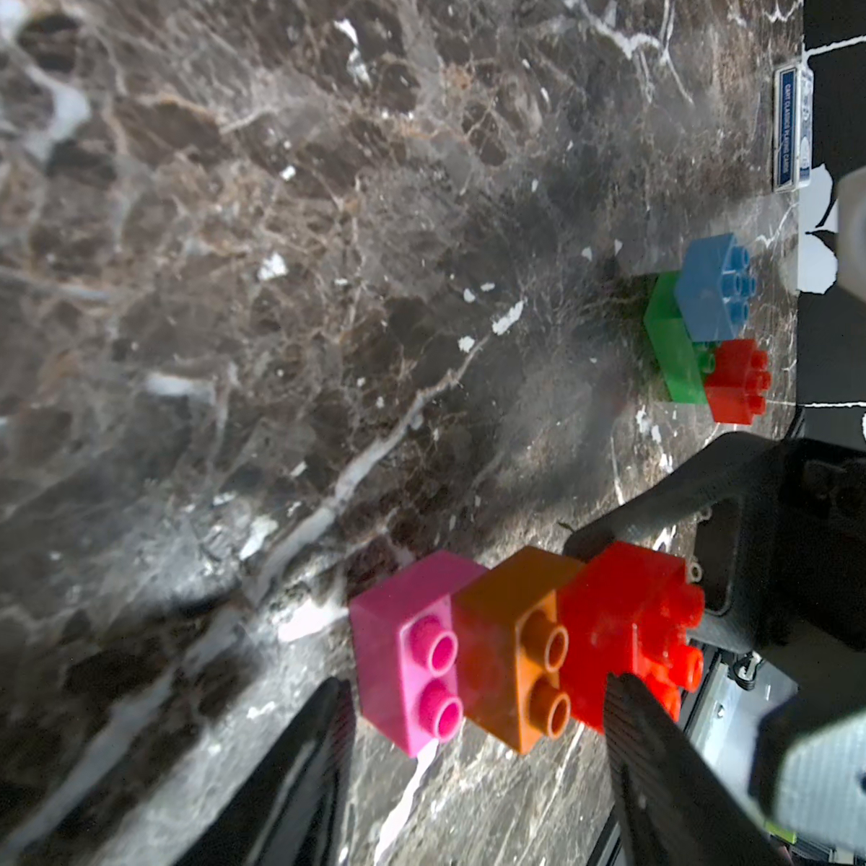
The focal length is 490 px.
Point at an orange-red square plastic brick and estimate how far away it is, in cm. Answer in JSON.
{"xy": [623, 623], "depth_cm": 10.0}
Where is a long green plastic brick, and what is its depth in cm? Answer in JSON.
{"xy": [672, 346], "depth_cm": 24.5}
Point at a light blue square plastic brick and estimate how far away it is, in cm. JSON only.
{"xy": [714, 288], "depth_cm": 20.8}
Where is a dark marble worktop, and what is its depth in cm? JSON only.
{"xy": [165, 376], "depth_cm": 8.5}
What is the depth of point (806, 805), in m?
0.074
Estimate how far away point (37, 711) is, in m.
0.075
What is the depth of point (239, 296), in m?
0.094
